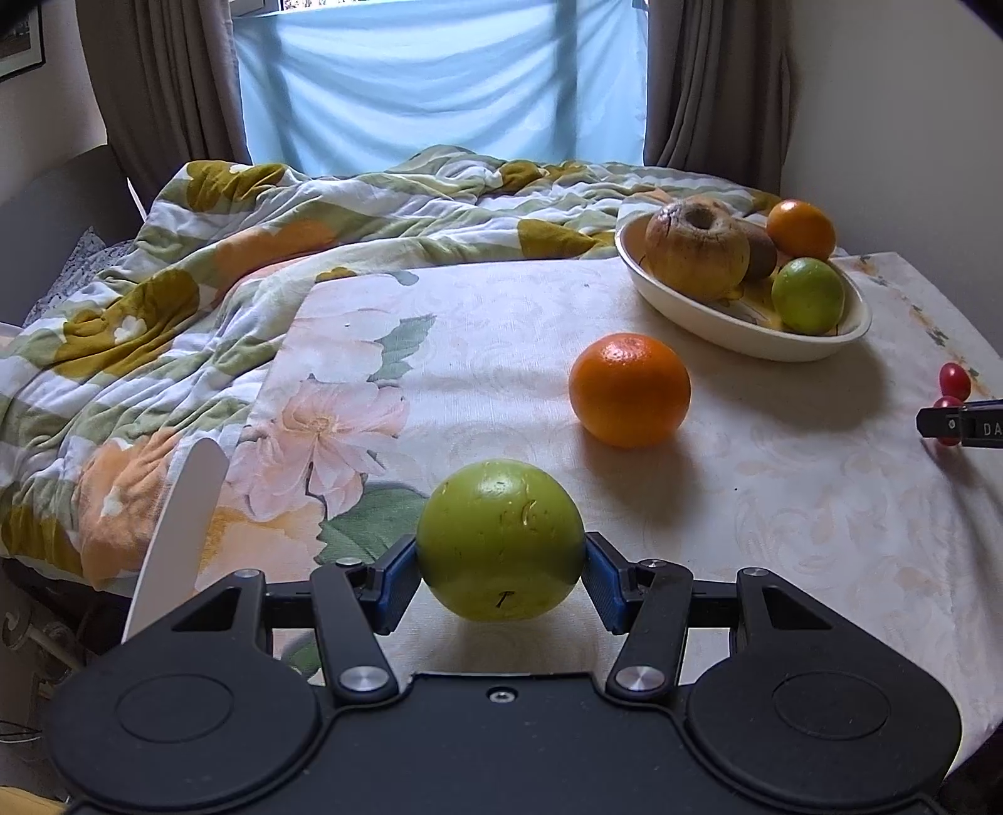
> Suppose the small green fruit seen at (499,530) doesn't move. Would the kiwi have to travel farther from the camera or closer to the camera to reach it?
closer
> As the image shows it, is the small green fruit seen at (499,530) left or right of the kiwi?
left
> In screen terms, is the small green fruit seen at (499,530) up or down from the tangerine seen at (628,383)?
down
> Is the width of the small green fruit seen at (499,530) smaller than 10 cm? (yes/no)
yes
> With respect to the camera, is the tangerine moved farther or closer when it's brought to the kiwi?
farther
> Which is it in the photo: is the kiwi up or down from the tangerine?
up
